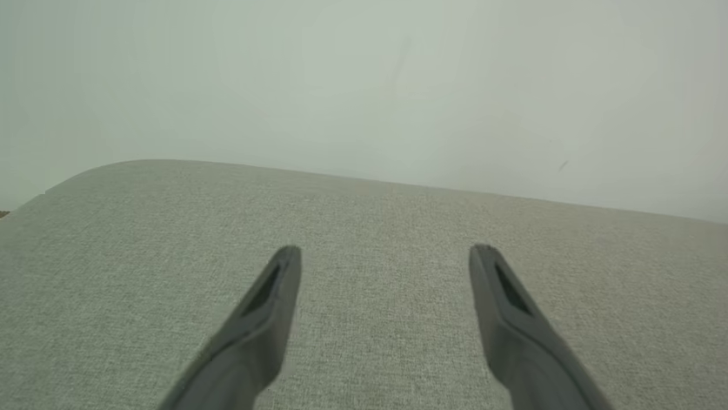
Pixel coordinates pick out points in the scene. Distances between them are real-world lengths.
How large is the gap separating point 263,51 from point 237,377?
1.775 feet

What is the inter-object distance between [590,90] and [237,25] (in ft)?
1.542

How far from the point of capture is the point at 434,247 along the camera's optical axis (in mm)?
337

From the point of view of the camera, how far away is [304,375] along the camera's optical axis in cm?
22.3

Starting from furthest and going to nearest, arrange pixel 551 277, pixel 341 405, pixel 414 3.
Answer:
pixel 414 3
pixel 551 277
pixel 341 405

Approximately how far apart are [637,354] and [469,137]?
1.271 feet

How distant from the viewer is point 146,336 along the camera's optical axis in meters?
0.238

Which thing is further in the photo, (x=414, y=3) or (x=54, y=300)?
(x=414, y=3)

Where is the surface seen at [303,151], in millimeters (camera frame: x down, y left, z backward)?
(-74, 86, -606)

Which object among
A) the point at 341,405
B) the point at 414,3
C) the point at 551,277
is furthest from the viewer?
the point at 414,3

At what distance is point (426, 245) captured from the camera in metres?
0.338

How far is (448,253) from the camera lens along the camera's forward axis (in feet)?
1.079

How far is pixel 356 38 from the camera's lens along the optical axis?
54.3 cm

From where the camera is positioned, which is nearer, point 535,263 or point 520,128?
point 535,263

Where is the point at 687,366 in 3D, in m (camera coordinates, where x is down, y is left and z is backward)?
(0.101, -0.202, -0.249)

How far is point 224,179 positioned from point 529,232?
296mm

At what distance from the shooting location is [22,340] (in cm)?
23.1

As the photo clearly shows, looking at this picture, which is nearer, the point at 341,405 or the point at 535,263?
the point at 341,405

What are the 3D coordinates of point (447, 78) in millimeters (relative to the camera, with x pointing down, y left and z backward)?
(-166, -109, -560)

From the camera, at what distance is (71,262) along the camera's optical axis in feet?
0.956

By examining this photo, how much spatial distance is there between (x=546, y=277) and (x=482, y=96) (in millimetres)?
325

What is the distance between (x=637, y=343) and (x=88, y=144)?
690 mm

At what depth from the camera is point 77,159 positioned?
617 millimetres
